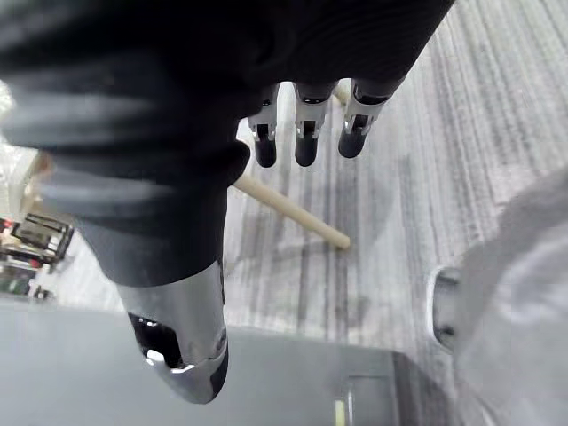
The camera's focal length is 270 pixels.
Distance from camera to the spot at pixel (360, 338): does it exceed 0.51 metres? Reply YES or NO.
NO
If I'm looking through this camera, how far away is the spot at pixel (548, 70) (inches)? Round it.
13 inches
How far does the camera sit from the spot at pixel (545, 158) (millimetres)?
308 millimetres
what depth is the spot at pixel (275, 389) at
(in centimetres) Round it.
20 centimetres
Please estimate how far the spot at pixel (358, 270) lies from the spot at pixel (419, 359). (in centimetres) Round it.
14 centimetres
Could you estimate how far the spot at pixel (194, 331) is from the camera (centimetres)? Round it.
7 centimetres
